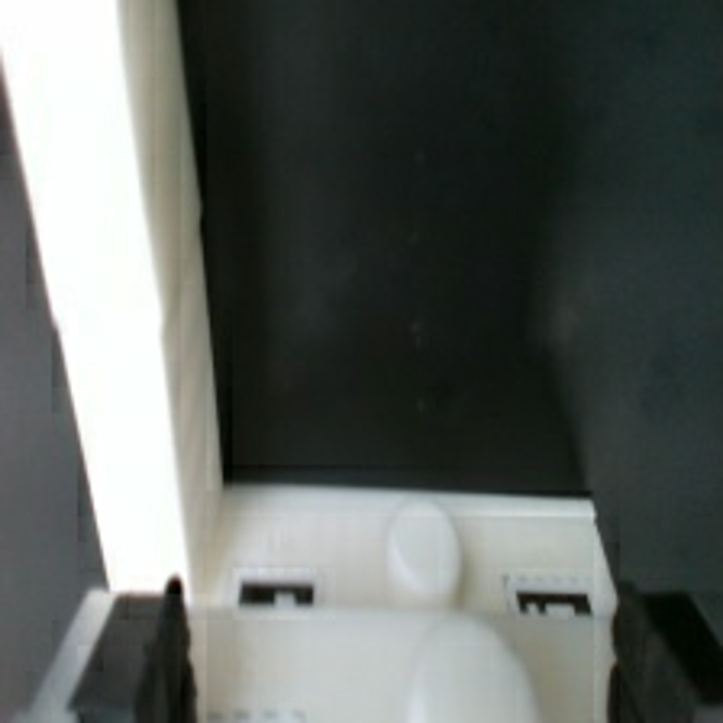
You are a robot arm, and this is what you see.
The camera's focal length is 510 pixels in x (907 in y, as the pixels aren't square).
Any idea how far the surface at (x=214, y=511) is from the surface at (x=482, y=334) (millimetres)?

81 mm

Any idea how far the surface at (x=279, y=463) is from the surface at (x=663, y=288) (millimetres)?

110 mm

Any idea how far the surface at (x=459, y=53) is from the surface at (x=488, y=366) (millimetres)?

50 mm

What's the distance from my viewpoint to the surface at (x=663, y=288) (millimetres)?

136 mm

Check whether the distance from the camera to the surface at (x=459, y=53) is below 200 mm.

Yep

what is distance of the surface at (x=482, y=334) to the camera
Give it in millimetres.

140 mm

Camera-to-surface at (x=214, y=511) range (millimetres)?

147 mm

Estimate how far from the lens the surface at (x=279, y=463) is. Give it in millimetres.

153 mm

